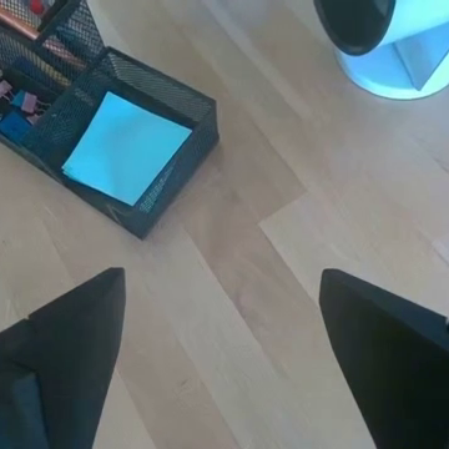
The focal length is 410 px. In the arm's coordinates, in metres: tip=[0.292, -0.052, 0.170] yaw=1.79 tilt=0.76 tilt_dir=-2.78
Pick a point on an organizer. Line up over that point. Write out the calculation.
Organizer: at (19, 61)
Spot straight below the gripper: (242, 351)
Gap right in the image: about -0.163 m
Gap up in the image: about 0.212 m
Image right, in the arm's axes = (cos(yaw), sin(yaw)) = (cos(1.79), sin(1.79)) = (-0.217, 0.976)
Image up, in the arm's axes = (-sin(yaw), cos(yaw)) = (-0.976, -0.217)
Move = gap right * image right + gap up * image up = -0.163 * (-0.217, 0.976) + 0.212 * (-0.976, -0.217) = (-0.172, -0.205) m
Target = tip + move = (0.292, -0.052) + (-0.172, -0.205) = (0.120, -0.257) m
Length of the move = sqrt((-0.172)^2 + (-0.205)^2) = 0.268 m
Lined up before moving (within 0.02 m)? 0.268 >= 0.02, so no
